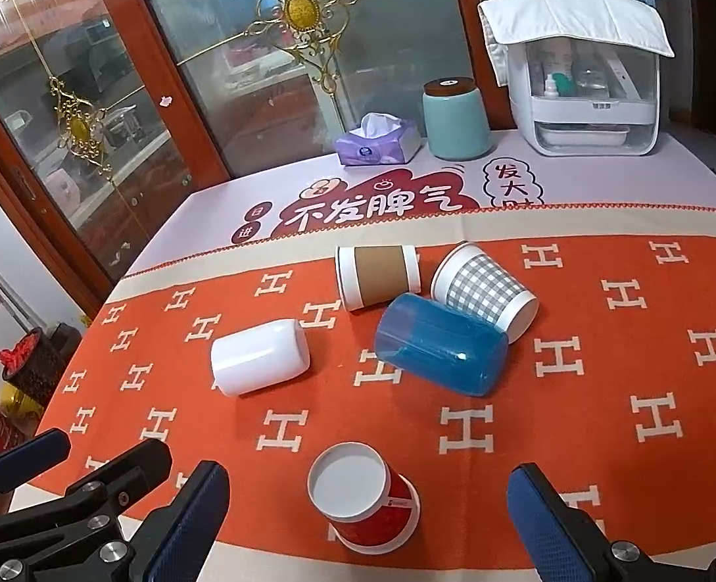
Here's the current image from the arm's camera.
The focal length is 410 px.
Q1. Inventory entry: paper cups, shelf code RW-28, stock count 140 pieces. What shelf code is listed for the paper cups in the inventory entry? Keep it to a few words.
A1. Shelf code RW-28

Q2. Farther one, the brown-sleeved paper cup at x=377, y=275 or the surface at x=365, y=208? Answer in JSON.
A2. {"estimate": "surface at x=365, y=208"}

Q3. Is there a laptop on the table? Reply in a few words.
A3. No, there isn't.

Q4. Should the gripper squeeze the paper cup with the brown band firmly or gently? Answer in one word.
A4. Gently

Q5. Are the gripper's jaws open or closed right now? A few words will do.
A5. They are open

